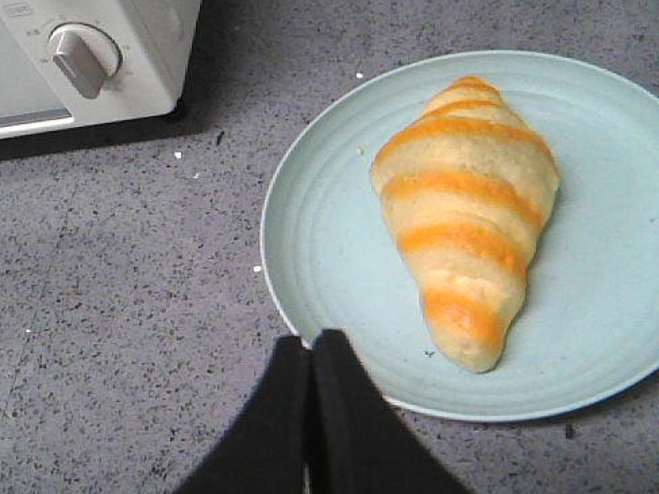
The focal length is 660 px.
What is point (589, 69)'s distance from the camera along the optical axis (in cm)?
32.9

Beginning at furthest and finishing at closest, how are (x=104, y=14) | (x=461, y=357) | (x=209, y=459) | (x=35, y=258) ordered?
(x=35, y=258) > (x=104, y=14) > (x=461, y=357) > (x=209, y=459)

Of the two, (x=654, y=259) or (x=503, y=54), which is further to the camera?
(x=503, y=54)

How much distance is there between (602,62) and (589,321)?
164 mm

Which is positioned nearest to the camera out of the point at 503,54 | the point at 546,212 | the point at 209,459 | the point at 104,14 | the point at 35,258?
the point at 209,459

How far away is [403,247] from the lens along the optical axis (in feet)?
0.973

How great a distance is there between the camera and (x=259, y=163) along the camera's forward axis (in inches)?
15.00

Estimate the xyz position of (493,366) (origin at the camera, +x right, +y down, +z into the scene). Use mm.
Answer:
(68, 49, 279)

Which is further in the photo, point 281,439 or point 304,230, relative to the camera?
point 304,230

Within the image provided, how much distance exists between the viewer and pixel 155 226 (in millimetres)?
371

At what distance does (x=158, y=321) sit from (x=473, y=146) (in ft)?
0.574

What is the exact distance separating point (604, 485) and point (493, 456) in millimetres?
39

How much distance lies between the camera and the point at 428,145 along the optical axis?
0.293 meters

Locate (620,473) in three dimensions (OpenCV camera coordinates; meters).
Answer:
(0.106, 0.082, 0.251)

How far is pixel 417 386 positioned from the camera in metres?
0.278

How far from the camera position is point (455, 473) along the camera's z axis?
0.863 ft

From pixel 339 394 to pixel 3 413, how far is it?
0.285 meters

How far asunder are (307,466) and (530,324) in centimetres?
20.8

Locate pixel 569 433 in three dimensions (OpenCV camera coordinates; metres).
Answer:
(0.092, 0.071, 0.262)

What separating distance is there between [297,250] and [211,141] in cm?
11.3

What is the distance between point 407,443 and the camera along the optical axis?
8.1 cm

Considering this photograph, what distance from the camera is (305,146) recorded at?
348mm
